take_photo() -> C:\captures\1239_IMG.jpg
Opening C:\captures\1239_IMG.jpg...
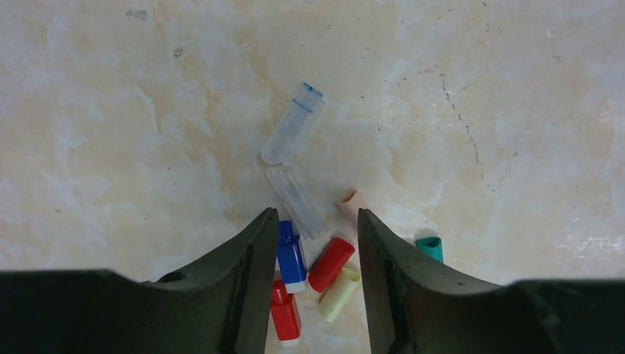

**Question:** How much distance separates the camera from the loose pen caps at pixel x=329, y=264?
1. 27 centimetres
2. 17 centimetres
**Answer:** 2.

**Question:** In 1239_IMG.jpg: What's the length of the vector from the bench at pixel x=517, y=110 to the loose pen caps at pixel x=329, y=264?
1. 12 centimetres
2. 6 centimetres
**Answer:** 1.

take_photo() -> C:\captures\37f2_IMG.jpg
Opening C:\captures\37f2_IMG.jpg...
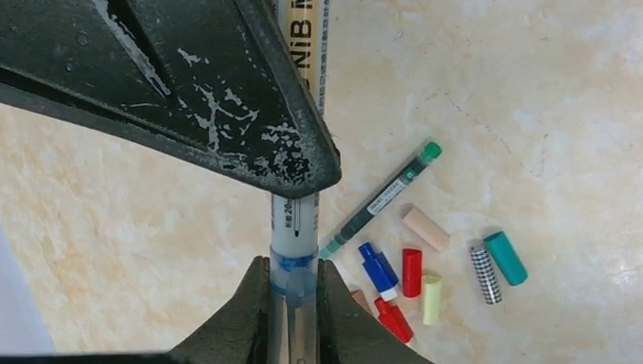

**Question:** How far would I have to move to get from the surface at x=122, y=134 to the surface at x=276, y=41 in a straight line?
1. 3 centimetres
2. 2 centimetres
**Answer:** 1.

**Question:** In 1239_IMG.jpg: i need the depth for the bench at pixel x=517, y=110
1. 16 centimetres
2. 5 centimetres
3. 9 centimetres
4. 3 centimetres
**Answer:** 1.

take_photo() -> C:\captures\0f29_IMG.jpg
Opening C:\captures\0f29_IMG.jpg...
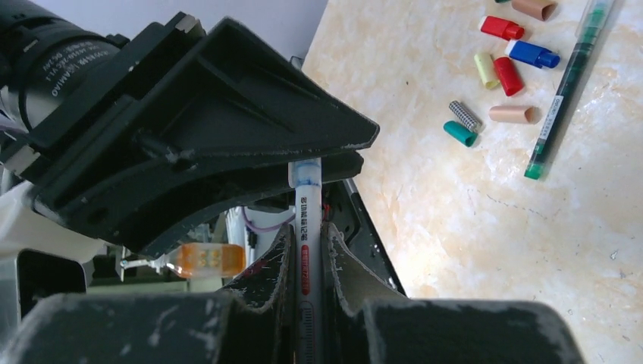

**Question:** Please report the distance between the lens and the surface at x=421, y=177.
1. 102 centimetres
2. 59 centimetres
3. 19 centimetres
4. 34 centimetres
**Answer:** 4.

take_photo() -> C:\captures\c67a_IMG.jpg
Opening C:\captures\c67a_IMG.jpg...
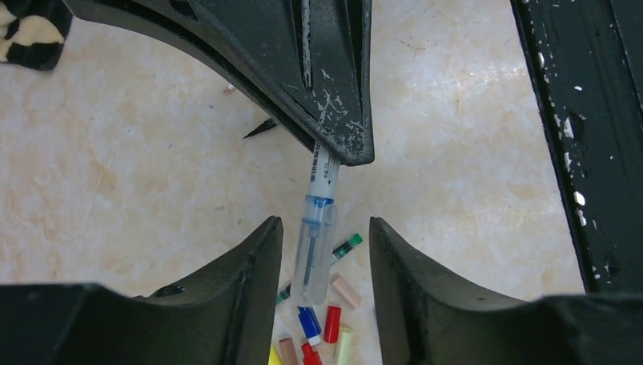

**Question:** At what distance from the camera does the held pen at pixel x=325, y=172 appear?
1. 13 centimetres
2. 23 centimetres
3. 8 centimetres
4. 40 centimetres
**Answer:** 1.

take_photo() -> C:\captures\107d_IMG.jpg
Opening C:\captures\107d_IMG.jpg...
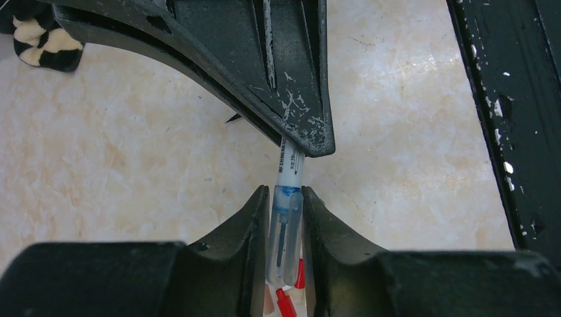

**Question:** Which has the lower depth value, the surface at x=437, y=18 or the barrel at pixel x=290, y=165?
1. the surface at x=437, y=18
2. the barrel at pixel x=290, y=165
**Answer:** 2.

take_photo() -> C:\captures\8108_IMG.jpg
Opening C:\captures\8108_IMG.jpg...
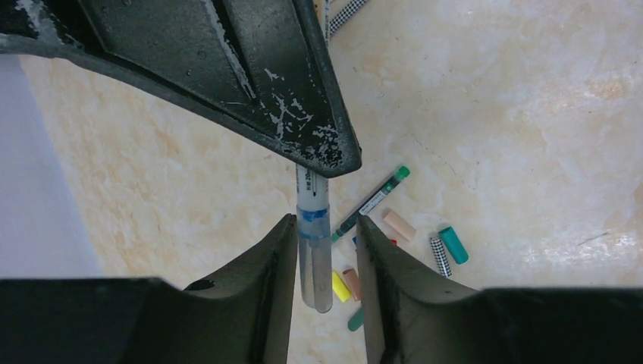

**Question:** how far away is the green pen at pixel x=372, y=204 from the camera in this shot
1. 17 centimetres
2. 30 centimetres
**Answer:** 2.

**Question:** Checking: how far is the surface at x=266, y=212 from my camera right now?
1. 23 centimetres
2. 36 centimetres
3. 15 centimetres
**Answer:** 2.

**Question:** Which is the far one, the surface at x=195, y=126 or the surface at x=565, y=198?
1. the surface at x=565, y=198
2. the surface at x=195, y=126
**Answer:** 2.

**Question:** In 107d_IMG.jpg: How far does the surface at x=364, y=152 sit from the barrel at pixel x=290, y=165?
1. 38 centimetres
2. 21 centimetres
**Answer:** 2.

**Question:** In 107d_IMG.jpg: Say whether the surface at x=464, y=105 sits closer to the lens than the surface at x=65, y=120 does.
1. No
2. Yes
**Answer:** 2.

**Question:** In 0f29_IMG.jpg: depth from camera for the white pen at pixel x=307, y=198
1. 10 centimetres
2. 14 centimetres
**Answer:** 2.

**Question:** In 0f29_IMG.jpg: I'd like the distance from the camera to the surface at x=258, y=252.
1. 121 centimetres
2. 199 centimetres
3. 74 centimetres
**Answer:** 3.

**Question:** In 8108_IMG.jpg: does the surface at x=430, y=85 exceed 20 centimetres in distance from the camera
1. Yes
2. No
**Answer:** 1.

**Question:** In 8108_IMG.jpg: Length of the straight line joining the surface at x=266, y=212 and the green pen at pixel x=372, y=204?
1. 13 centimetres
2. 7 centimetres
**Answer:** 1.

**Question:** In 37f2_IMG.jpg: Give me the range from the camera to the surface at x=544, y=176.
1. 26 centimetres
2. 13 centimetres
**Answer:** 1.

